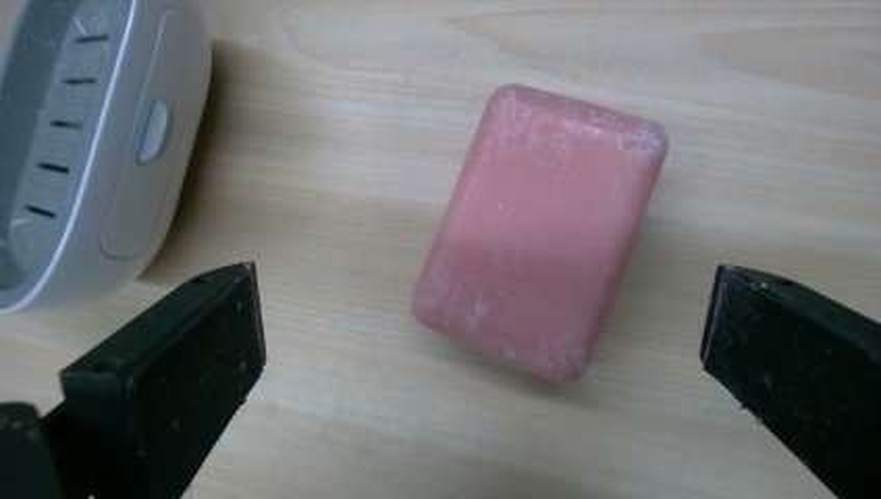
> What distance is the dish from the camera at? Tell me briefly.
Close to 13 centimetres.
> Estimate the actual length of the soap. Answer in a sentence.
It measures roughly 7 centimetres.
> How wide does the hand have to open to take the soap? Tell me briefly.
Roughly 5 centimetres.
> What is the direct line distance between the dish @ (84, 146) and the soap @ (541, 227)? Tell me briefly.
Estimated: 13 centimetres.
